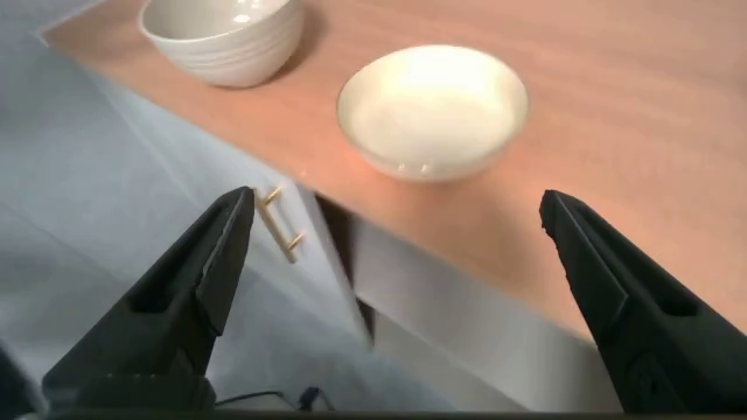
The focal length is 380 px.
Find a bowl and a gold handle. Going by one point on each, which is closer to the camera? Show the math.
Bowl: at (434, 103), depth ≈ 33.0 cm
Gold handle: at (278, 240), depth ≈ 45.3 cm
Compare the depths: 33.0 < 45.3
Closer to the camera: bowl
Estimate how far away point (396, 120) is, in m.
0.32
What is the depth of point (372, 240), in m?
0.69
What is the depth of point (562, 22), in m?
0.41
